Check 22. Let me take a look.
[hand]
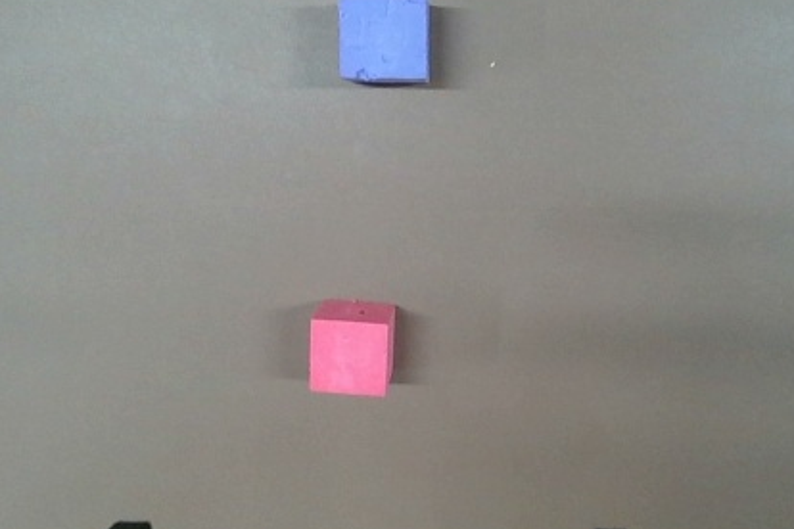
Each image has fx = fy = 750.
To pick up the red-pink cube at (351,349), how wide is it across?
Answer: 65 mm
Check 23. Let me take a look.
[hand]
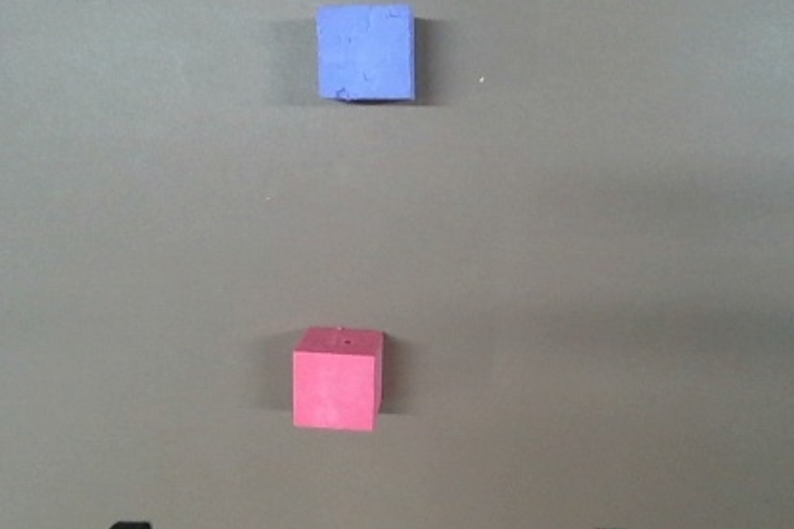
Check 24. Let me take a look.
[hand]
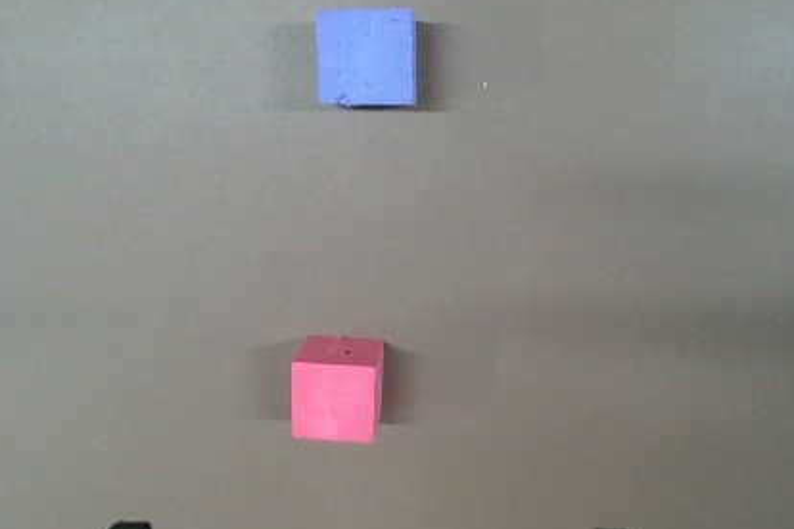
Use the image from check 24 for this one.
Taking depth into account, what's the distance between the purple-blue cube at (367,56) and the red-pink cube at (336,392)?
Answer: 230 mm
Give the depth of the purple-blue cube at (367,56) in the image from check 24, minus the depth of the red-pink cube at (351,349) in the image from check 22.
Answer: -98 mm
